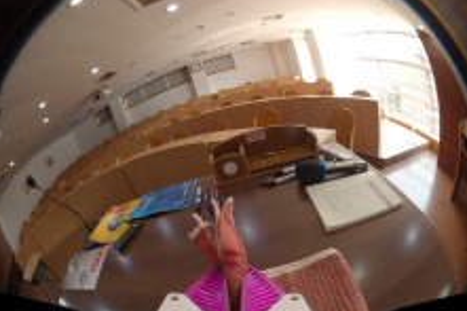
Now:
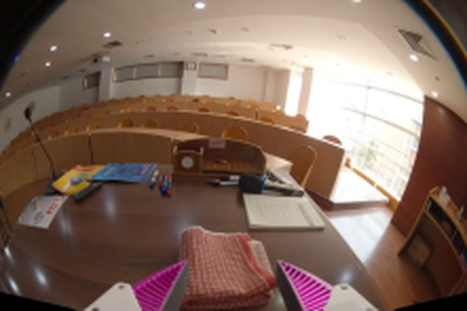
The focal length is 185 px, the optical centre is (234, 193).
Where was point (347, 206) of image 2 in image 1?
[396, 159]
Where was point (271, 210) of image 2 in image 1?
[343, 199]
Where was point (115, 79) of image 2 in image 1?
[127, 106]
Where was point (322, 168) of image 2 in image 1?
[363, 126]
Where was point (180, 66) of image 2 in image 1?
[185, 71]
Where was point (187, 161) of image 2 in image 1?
[229, 167]
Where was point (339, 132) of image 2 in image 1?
[363, 84]
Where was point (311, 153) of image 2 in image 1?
[348, 114]
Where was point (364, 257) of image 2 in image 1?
[425, 209]
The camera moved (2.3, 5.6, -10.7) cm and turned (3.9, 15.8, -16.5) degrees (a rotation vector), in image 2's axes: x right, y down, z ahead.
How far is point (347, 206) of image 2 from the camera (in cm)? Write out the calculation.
Match in image 1: (396, 159)
Lens distortion: too large to triangulate
Depth by eye ≈ 262.9 cm
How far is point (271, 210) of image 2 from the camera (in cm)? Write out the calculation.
Match in image 1: (343, 199)
Lens distortion: too large to triangulate
Depth by eye ≈ 59.2 cm
